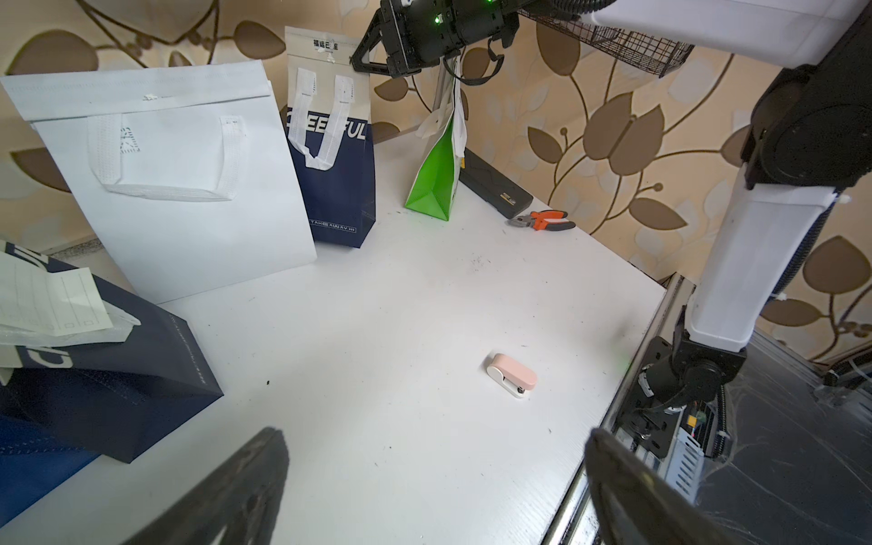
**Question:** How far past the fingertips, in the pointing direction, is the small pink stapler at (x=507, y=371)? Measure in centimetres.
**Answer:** 25.5 centimetres

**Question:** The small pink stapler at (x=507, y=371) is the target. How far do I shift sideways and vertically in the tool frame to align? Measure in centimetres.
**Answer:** Right: 10.0 centimetres, then down: 21.8 centimetres

